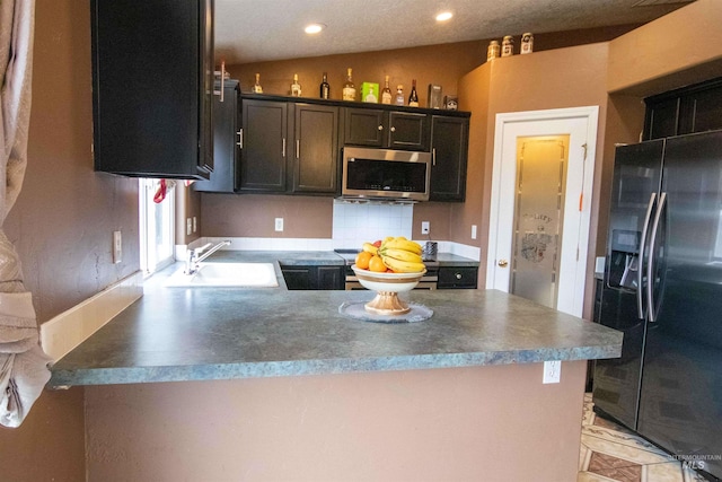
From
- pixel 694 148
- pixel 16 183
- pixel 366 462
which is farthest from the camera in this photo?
pixel 694 148

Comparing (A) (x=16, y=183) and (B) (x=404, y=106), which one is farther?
(B) (x=404, y=106)

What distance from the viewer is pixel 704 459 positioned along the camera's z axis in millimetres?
2176

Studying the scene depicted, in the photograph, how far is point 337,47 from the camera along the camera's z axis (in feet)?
11.8

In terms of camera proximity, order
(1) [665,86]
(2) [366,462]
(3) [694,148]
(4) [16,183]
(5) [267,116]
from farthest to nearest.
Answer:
(5) [267,116]
(1) [665,86]
(3) [694,148]
(2) [366,462]
(4) [16,183]

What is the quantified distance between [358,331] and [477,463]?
2.19 feet

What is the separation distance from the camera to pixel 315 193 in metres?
3.64

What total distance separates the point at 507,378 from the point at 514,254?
2.13 metres

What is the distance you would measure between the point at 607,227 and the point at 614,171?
467mm

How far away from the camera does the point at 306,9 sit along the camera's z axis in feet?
8.84

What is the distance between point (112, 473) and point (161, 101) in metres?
1.14

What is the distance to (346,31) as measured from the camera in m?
3.21

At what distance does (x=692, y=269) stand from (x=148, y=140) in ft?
8.57

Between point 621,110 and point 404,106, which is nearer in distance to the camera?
point 621,110

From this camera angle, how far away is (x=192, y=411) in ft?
4.17

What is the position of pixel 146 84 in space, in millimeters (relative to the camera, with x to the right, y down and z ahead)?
(-665, -485, 1285)

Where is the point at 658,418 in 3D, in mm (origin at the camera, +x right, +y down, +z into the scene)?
(1731, 1032, 2420)

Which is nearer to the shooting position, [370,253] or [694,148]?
[370,253]

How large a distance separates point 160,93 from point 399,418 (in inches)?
51.4

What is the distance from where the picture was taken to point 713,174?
2.12 meters

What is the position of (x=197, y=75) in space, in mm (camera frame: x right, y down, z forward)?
(-515, -524, 1313)

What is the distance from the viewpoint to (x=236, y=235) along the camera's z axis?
151 inches

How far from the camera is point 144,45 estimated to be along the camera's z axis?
1276 millimetres
